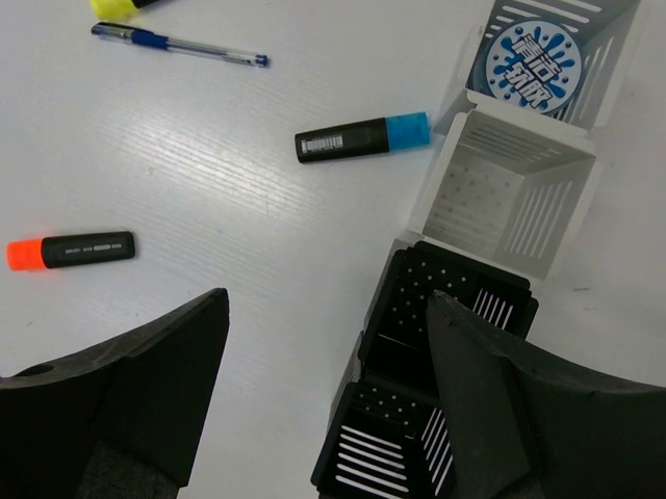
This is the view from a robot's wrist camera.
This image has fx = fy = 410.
Q: Is it the case that the white bin seen at [609, 73] is closer to the camera than the point at [247, 29]?
A: Yes.
Q: Tell me how far into the scene the black bins seen at [408, 295] sits, measured from the camera. [metres]
A: 0.334
Q: Length of the straight line joining the black bins seen at [408, 295] and the white bin seen at [609, 73]? [metres]
A: 0.199
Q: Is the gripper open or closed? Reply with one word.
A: Open
Q: Under 0.57 metres from the camera, the point at [213, 64]?
A: Yes.
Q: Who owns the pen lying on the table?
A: I can't tell from the photo who owns the pen.
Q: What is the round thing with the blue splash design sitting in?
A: It is sitting in a white slotted bin.
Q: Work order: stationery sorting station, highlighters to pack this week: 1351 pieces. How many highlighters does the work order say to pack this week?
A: 1351 pieces
